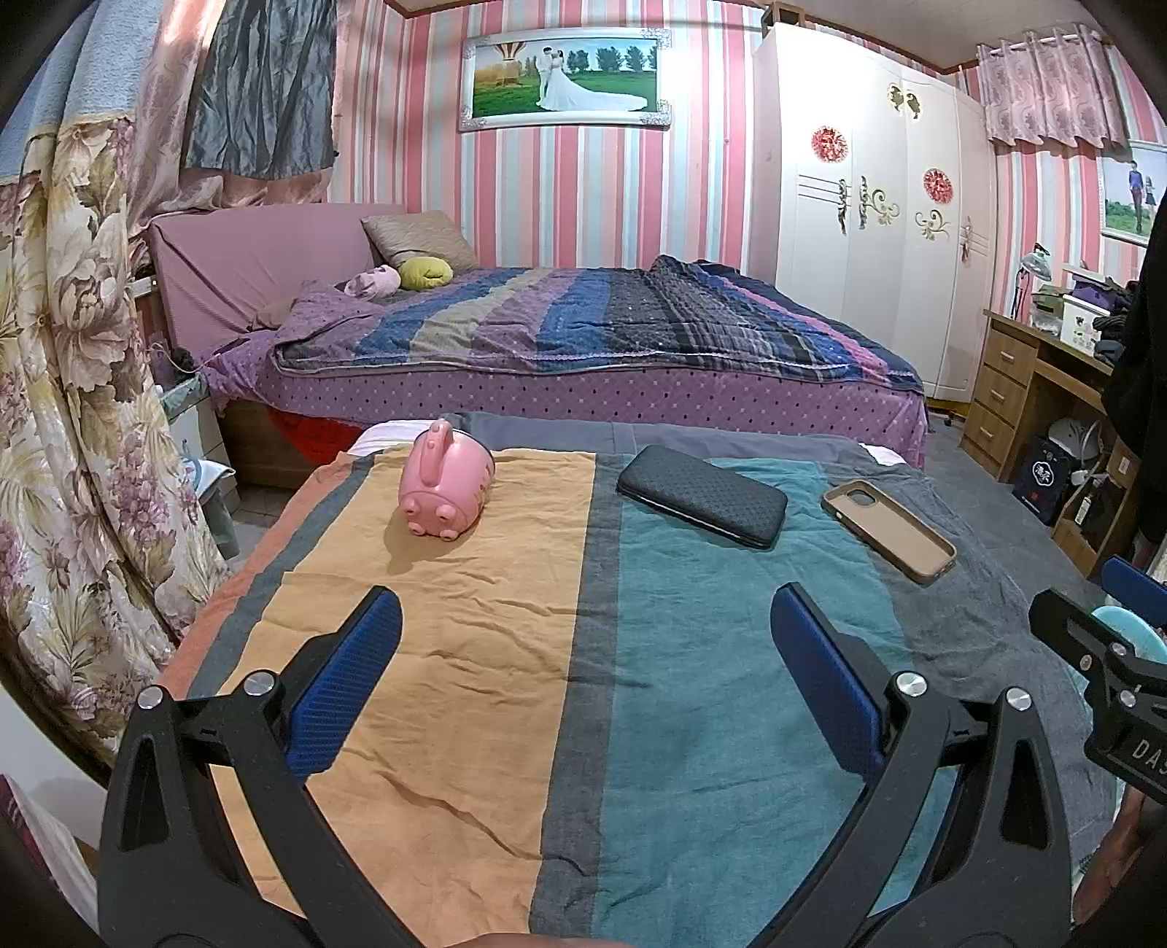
Check whether the pink pig-shaped pot at column 447, row 475 measures more than 5 centimeters from side to side. Yes
Looking at this photo, what's the depth of the black textured case at column 691, row 488 (centimeters)? Roughly 40.1 centimeters
Which is at less depth: the pink pig-shaped pot at column 447, row 475 or the white wardrobe at column 873, row 225? The pink pig-shaped pot
how long the black textured case at column 691, row 488 is (centimeters)? Roughly 15.2 centimeters
